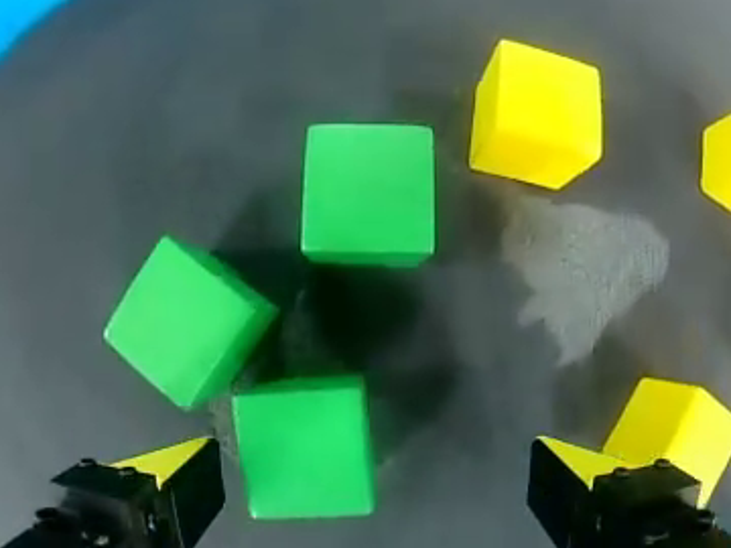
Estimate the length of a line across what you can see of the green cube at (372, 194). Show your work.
Physical span ≈ 2.8 cm
Opposite edges: (303, 192), (433, 197)
Span in the image = √((433 − 303)² + (197 − 192)²) = 130 px
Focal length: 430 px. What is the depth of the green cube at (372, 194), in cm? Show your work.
Distance = focal length × physical span / span in the image = 430 × 2.8 / 130 = 9.3 cm
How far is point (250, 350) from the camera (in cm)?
10.7
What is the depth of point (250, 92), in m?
0.116
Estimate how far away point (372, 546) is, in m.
0.112
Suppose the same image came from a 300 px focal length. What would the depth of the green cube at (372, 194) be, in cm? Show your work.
Distance = focal length × physical span / span in the image = 300 × 2.8 / 130 = 6.5 cm
